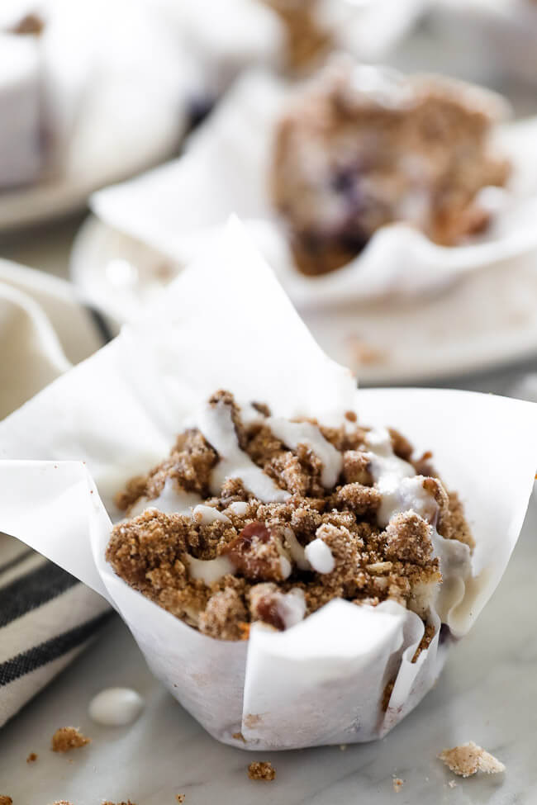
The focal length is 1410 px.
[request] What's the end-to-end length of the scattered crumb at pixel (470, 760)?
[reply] about 0.5 in
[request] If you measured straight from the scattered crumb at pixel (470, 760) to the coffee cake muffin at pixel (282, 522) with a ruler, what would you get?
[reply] about 2.4 in
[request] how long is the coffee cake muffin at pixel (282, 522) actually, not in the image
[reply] about 2.7 in
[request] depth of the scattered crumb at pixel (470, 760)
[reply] about 11.1 in
